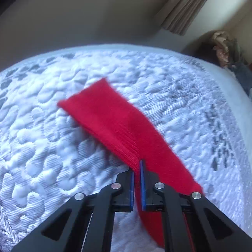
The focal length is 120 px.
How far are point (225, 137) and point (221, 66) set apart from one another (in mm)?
1110

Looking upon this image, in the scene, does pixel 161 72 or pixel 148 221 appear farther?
pixel 161 72

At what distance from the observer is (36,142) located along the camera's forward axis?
106 mm

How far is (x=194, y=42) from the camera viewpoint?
938 mm

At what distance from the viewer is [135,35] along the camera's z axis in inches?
28.18

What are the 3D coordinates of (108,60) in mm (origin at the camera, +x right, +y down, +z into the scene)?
(-33, -118, 191)

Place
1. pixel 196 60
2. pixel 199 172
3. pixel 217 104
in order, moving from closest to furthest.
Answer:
1. pixel 199 172
2. pixel 217 104
3. pixel 196 60

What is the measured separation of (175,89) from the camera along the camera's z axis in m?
0.200

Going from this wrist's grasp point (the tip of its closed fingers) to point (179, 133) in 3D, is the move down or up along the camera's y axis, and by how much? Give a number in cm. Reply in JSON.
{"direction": "up", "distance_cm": 3.1}

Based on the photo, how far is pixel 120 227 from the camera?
102 mm

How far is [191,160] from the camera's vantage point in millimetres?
155

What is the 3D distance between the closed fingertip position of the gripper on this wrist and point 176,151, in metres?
0.063

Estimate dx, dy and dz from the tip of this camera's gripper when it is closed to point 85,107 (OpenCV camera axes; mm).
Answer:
(-58, -62, 1)

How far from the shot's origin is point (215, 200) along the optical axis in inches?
5.78

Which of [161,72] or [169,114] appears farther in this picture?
[161,72]

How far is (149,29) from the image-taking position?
0.696 metres

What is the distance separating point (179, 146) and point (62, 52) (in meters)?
0.282

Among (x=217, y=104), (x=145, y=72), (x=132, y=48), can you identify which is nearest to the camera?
(x=145, y=72)

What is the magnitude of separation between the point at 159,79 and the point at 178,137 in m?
0.105

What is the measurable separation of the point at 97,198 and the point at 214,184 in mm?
221

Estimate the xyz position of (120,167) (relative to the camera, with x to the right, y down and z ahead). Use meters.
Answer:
(-0.007, 0.046, 0.128)

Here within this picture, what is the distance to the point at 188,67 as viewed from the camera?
0.272m

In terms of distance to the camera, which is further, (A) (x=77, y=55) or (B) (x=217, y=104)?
(B) (x=217, y=104)

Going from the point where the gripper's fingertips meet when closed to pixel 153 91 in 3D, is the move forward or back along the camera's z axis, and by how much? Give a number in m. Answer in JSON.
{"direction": "forward", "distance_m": 0.047}

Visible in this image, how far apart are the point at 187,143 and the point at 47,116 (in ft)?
0.666

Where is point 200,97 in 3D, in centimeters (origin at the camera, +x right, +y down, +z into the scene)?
(17.1, -6.9, 23.2)

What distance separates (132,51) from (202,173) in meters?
0.265
